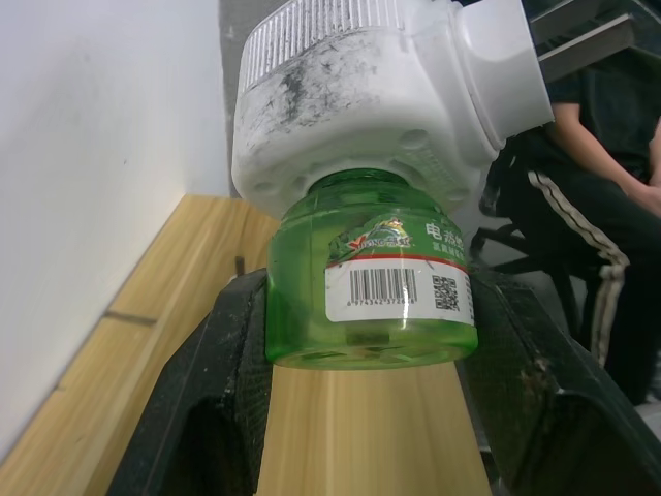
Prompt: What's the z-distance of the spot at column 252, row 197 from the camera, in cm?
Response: 9.4 cm.

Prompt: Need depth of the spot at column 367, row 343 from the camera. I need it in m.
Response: 0.066 m.

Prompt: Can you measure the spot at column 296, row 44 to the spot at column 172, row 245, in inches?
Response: 14.5 in.

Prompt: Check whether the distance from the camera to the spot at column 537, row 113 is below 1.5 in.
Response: Nope.

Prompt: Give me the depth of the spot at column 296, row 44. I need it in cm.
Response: 8.5 cm.

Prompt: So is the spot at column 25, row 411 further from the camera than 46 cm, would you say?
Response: Nope.

